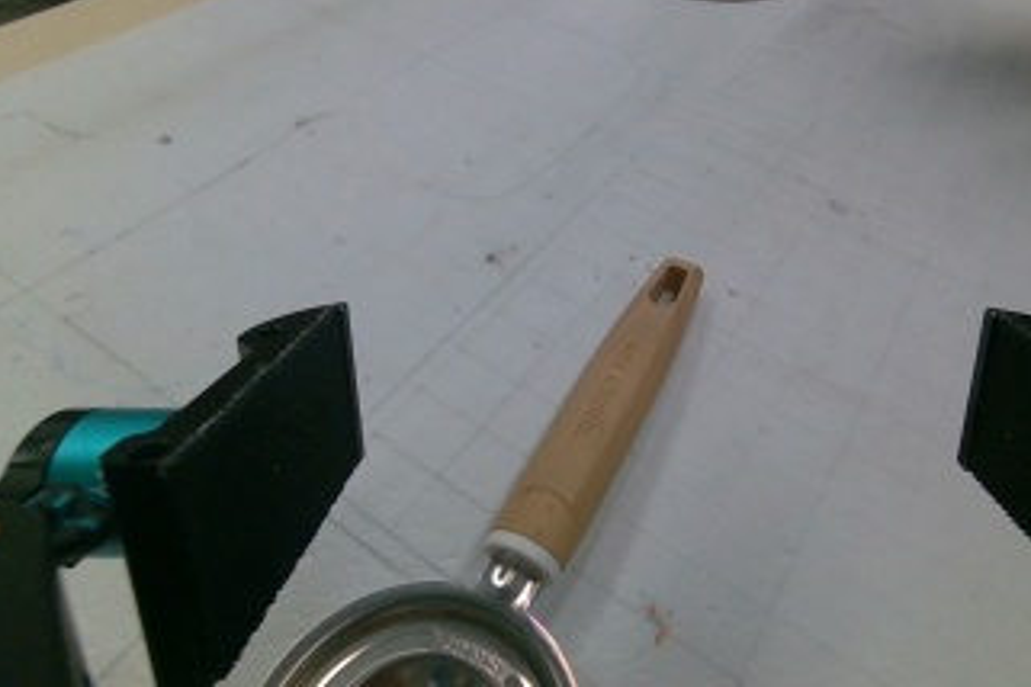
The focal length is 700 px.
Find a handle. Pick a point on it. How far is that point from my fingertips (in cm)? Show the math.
Where the fingertips would meet: at (650, 348), depth ≈ 11.4 cm
Handle: at (563, 483), depth ≈ 17.9 cm
Ahead = object depth - fingertip depth = 17.9 - 11.4 = 6.5 cm
Right of the fingertips ≈ -1.7 cm
Down from the fingertips ≈ 3.9 cm
Straight-line distance = √(ahead² + right² + down²) = √(6.5² + (-1.7)² + 3.9²) = 7.8 cm
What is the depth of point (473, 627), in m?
0.16
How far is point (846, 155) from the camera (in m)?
0.32
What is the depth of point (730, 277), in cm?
26.2
